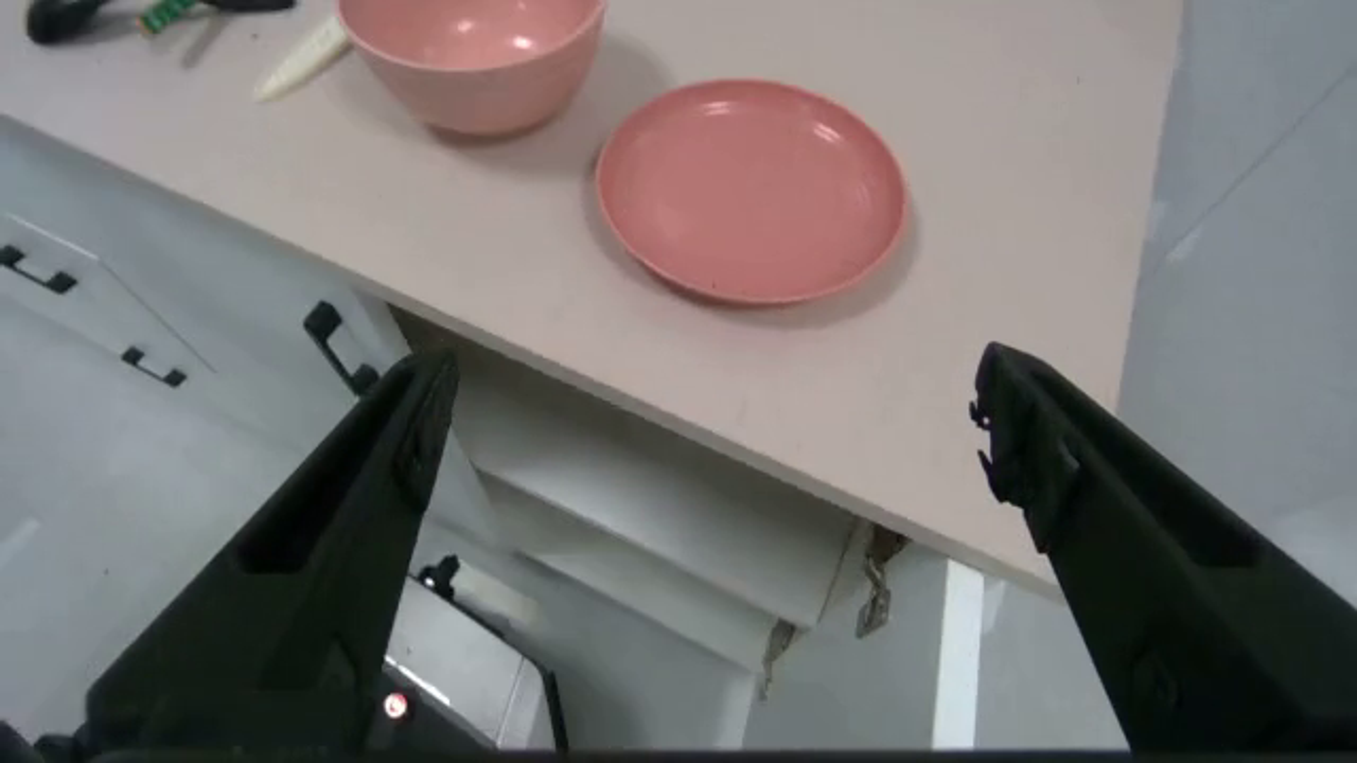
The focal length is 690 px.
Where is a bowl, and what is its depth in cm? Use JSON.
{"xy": [520, 66], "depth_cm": 35.5}
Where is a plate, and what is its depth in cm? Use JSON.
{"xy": [751, 181], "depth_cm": 40.3}
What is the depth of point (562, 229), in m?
0.382
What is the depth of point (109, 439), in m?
1.148
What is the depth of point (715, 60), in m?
0.443
